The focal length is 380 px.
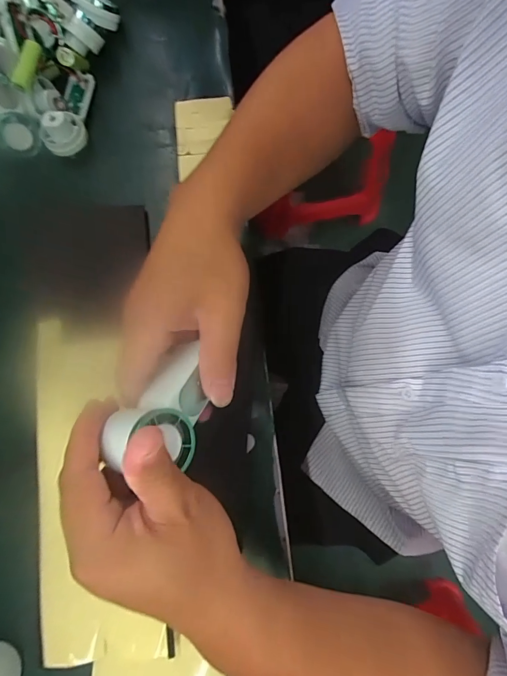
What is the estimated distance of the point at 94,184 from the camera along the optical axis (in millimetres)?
360

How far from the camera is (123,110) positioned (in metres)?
0.385

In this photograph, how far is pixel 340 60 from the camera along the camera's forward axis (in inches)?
10.74

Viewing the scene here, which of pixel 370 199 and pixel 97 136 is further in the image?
pixel 370 199

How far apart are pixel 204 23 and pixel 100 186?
22.0 centimetres

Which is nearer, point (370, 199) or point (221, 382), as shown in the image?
point (221, 382)

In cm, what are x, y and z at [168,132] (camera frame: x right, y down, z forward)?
(-8.5, -20.5, 37.5)

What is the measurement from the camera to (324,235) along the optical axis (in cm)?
108.4

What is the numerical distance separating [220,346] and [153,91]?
0.325m

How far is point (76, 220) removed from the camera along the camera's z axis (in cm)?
36.8

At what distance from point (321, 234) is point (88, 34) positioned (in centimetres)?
80.8

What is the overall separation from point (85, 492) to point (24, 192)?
309mm

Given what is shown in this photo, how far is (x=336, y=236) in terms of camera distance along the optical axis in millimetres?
1083

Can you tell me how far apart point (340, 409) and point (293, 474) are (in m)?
0.150

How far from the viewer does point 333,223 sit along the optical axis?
1.051 metres

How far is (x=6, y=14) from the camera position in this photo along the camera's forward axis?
320mm

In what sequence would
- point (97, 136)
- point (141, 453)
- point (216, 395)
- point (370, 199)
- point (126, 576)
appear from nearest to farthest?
point (141, 453)
point (126, 576)
point (216, 395)
point (97, 136)
point (370, 199)

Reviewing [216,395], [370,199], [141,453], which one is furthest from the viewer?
[370,199]

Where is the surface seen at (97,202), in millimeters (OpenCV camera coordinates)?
(-149, -130, 359)

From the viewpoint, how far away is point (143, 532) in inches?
7.05

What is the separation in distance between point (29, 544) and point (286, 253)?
1.582ft

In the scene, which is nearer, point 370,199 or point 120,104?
point 120,104

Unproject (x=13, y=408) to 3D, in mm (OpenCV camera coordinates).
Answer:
(-239, 71, 374)
